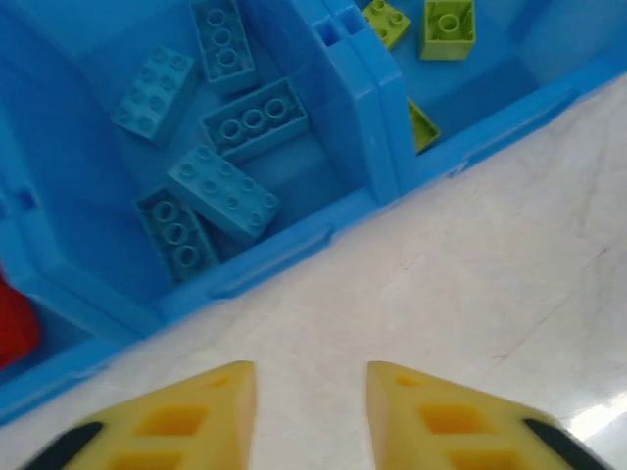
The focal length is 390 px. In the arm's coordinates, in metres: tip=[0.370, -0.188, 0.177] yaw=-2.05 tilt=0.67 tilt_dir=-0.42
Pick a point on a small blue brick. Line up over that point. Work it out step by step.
Small blue brick: at (217, 190)
Spot straight below the gripper: (321, 343)
Offset right in the picture ≈ -0.060 m
Offset up in the picture ≈ 0.089 m
Picture right, in the arm's axes = (cos(yaw), sin(yaw)) = (cos(-2.05), sin(-2.05)) = (-0.461, -0.887)
Picture up, in the arm's axes = (-sin(yaw), cos(yaw)) = (0.887, -0.461)
Move = offset right · picture right + offset up · picture up = -0.060 · (-0.461, -0.887) + 0.089 · (0.887, -0.461) = (0.107, 0.012) m
Target = tip + move = (0.370, -0.188) + (0.107, 0.012) = (0.477, -0.176) m
Length of the move = √(0.107² + 0.012²) = 0.108 m
Already lined up (within 0.02 m)? 0.108 ≥ 0.02, so no
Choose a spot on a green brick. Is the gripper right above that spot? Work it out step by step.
Green brick: at (449, 34)
Spot straight below the gripper: (321, 343)
Offset right in the picture ≈ 0.087 m
Offset up in the picture ≈ 0.199 m
Picture right, in the arm's axes = (cos(yaw), sin(yaw)) = (cos(-2.05), sin(-2.05)) = (-0.461, -0.887)
Picture up, in the arm's axes = (-sin(yaw), cos(yaw)) = (0.887, -0.461)
Move = offset right · picture right + offset up · picture up = 0.087 · (-0.461, -0.887) + 0.199 · (0.887, -0.461) = (0.136, -0.169) m
Target = tip + move = (0.370, -0.188) + (0.136, -0.169) = (0.506, -0.357) m
Length of the move = √(0.136² + (-0.169)²) = 0.217 m
Lined up (within 0.02 m)? 0.217 ≥ 0.02, so no
